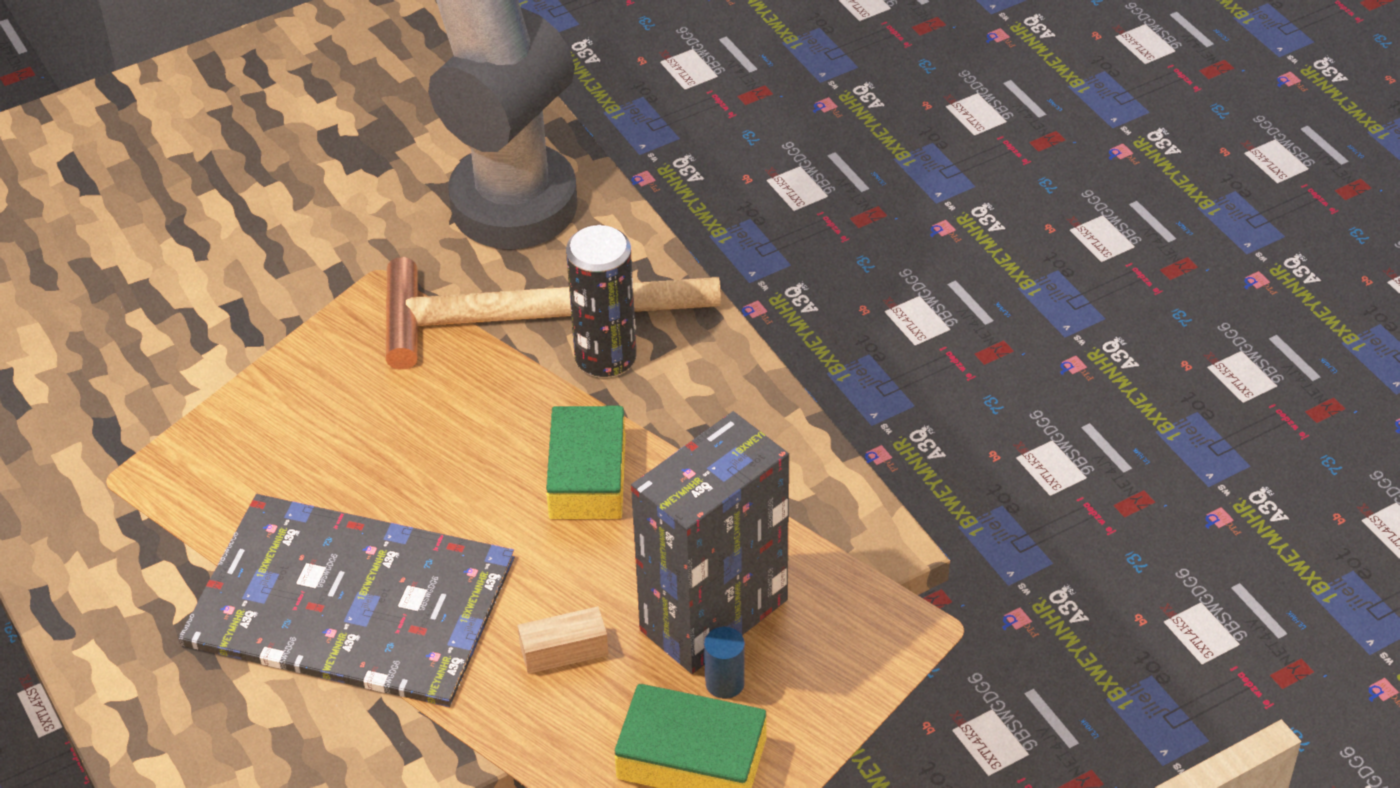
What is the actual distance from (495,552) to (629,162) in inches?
50.94

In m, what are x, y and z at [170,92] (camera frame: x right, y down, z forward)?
(-0.504, -0.287, 2.369)

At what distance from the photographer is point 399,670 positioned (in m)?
1.887

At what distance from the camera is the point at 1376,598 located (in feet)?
8.816

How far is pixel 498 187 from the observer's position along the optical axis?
218.8 centimetres

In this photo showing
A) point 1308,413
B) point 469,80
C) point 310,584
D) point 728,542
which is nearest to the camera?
point 728,542

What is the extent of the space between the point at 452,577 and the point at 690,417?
0.841 feet

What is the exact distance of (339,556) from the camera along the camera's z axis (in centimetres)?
196.4

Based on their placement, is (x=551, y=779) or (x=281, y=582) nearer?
(x=551, y=779)

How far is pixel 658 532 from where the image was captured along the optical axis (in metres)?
1.802

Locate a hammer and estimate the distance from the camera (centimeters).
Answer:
[507, 305], 213.3 centimeters

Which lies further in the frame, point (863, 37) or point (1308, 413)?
point (863, 37)

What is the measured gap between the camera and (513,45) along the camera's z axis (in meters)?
2.090

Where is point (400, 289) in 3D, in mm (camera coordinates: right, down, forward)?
(-258, -90, 2143)

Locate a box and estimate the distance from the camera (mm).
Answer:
(711, 538), 1797 mm

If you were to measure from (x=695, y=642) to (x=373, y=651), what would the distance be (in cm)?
24.8

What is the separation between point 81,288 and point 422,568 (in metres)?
0.464

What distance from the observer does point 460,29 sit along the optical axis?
2.073 metres

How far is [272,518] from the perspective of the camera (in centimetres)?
199.2
